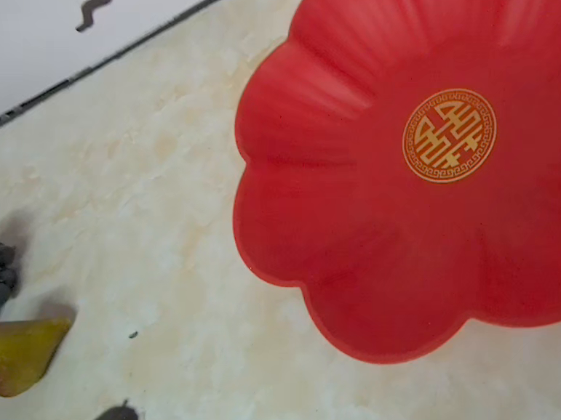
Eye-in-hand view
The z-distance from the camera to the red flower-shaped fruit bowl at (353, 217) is 30.0 cm.
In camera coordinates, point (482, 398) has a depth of 23.1 cm.
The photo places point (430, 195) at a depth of 28.3 cm.
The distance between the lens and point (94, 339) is 41.6 cm.
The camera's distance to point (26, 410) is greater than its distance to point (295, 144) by 11.0 cm.
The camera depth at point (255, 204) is 29.9 cm.
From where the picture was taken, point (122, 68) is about 54.7 cm away.
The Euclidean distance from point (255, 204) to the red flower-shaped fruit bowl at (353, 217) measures 6.0 cm.
